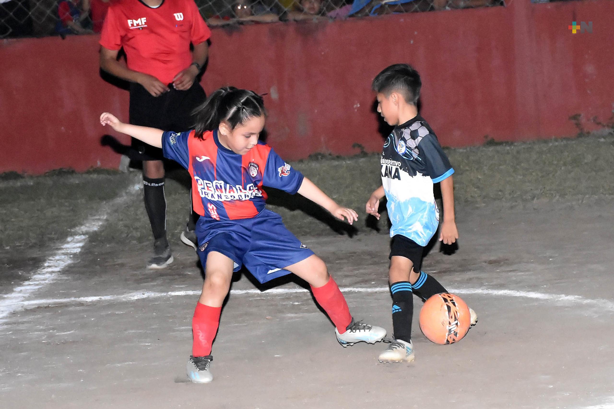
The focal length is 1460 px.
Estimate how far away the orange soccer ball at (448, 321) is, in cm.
753.5
